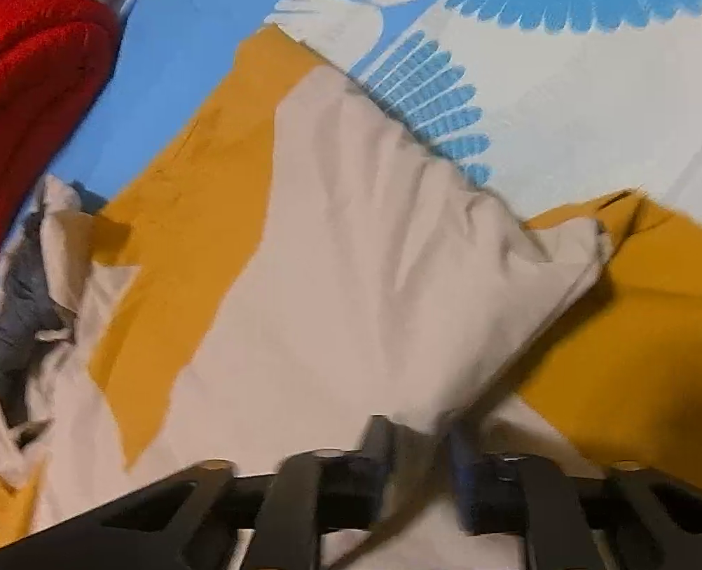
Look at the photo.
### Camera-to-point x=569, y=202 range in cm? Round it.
19

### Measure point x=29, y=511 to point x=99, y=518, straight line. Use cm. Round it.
36

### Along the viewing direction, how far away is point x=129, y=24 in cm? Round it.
64

